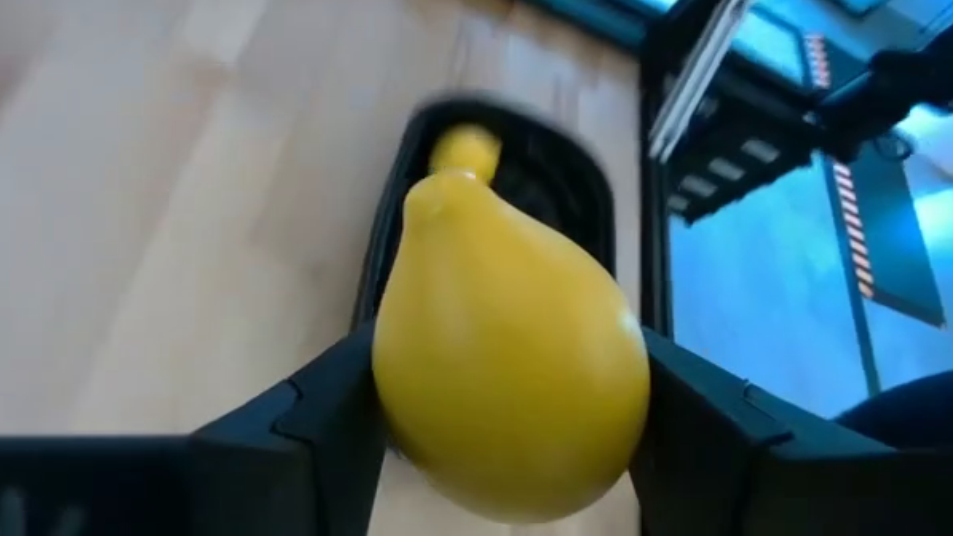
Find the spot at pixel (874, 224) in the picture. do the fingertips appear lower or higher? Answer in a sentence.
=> In the picture, the fingertips appear lower than the spot at pixel (874, 224).
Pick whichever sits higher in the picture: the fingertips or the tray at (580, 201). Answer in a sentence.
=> The tray at (580, 201) is higher in the picture.
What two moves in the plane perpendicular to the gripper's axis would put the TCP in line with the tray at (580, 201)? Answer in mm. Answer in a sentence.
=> You'd move 78mm right and 36mm down.
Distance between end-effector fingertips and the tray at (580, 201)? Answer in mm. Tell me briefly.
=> 277mm from the fingertips.
